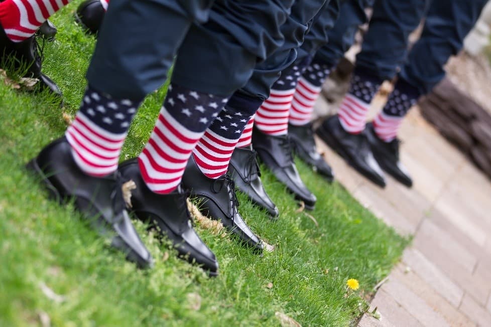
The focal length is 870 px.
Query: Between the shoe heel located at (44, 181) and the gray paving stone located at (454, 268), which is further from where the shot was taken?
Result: In terms of distance to the camera, between the gray paving stone located at (454, 268) and the shoe heel located at (44, 181) the larger belongs to the gray paving stone.
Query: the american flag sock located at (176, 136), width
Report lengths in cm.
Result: The real-world width of the american flag sock located at (176, 136) is close to 7.9 cm.
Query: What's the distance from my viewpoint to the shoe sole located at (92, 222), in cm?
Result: The distance between the lens and the shoe sole located at (92, 222) is 141.4 cm.
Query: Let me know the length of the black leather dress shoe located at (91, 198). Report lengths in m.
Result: In the real world, the longest dimension of the black leather dress shoe located at (91, 198) is about 0.260 m.
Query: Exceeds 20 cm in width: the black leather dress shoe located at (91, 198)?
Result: no
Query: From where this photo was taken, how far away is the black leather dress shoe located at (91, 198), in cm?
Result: The distance from the camera to the black leather dress shoe located at (91, 198) is 142.5 cm.
